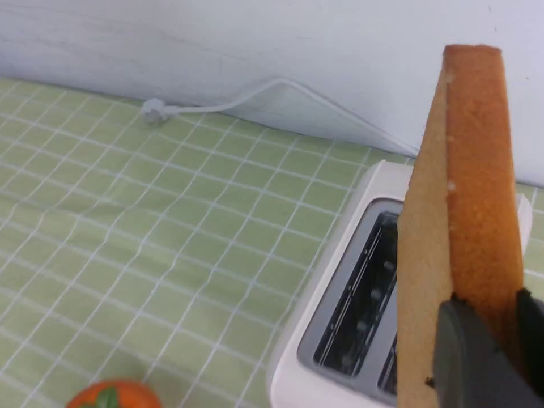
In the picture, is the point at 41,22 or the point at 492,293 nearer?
the point at 492,293

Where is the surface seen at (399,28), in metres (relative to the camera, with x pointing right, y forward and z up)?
(0.121, 0.490, 0.167)

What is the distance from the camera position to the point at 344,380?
1.007ft

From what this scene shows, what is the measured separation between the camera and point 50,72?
0.82m

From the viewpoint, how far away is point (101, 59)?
740mm

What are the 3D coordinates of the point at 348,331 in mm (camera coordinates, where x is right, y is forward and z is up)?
(49, 328, -82)

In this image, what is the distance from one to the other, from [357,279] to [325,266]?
0.93 inches

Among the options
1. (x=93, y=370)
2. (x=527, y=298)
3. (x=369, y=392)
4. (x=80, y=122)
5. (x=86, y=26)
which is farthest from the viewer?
(x=80, y=122)

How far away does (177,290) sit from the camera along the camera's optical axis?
22.11 inches

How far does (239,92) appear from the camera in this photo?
2.190ft

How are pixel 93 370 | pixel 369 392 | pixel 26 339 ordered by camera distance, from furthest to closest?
pixel 26 339 → pixel 93 370 → pixel 369 392

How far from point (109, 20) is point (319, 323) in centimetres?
51.1

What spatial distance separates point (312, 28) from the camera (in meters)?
0.53

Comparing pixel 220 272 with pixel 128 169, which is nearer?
pixel 220 272

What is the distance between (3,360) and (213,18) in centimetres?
43.2

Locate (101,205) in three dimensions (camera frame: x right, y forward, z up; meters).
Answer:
(-0.217, 0.665, -0.002)

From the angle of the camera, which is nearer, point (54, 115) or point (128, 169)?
point (128, 169)

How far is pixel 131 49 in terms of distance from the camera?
2.257 ft

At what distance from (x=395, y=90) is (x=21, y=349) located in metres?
0.48

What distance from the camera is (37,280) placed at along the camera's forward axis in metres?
0.61

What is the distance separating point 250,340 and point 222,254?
111 millimetres

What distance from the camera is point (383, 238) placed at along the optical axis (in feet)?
1.20

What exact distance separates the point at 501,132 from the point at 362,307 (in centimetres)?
22.1
